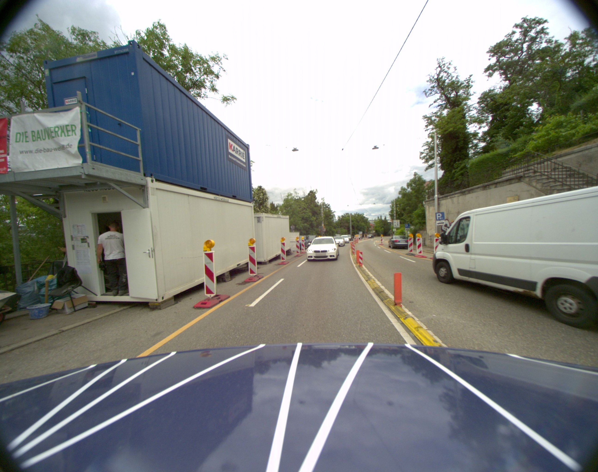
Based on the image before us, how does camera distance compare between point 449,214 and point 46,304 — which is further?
point 449,214

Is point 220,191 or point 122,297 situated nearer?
point 122,297

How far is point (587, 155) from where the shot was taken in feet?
28.3

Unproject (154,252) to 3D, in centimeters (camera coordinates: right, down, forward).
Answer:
(-327, 31, 472)

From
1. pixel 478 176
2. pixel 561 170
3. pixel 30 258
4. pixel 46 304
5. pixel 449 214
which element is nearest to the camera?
pixel 46 304

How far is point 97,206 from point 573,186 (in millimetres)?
15887

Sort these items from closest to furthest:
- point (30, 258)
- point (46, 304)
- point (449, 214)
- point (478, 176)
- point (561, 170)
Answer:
point (46, 304)
point (30, 258)
point (561, 170)
point (478, 176)
point (449, 214)

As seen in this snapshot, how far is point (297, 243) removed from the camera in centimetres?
1667

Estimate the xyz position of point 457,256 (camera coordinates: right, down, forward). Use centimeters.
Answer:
(429, 49, 573)

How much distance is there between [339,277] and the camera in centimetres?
798

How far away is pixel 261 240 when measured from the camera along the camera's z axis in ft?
39.6

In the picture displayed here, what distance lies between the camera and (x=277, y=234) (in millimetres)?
14483

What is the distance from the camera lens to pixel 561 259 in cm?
333

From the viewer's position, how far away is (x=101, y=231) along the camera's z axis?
576cm

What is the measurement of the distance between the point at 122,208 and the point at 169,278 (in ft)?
6.12

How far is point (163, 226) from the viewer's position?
197 inches

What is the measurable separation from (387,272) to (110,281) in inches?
353

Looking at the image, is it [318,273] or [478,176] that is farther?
[478,176]

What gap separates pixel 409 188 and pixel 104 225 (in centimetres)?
2771

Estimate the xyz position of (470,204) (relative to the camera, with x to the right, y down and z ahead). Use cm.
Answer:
(1141, -227, 1406)

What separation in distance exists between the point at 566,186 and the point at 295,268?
11.6 meters

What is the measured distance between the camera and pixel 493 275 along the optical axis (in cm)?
457

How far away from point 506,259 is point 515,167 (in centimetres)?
1251
